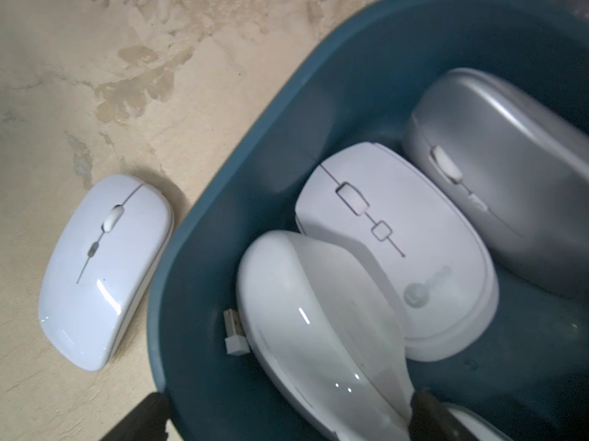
- how much further forward from the gripper tips to the curved white mouse at pixel (x=318, y=332)
(a) 1.6 cm
(b) 3.4 cm
- (a)
- Is the small USB dongle leftwards compared to the claw?
(a) Yes
(b) No
- (a)
- How far in front of the end effector tip, along its axis, is the flat white mouse at pixel (x=397, y=244)?
(a) 4.1 cm
(b) 6.5 cm
- (a)
- Which direction along each gripper axis, and how far, to get the fingertips on the silver mouse at pixel (x=537, y=183)?
(a) left: 8.3 cm, down: 6.3 cm, forward: 3.3 cm
(b) right: 8.3 cm, up: 6.3 cm, forward: 3.3 cm
(c) left: 8.3 cm, up: 6.3 cm, forward: 3.3 cm
(d) right: 8.3 cm, down: 6.3 cm, forward: 3.3 cm
- (b)
- Which way should I jog the tool to line it up with the storage box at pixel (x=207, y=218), left or right?
(a) right
(b) left
- (b)
- Is the flat white mouse at pixel (x=397, y=244) on the gripper's right or left side?
(a) right
(b) left
- (a)
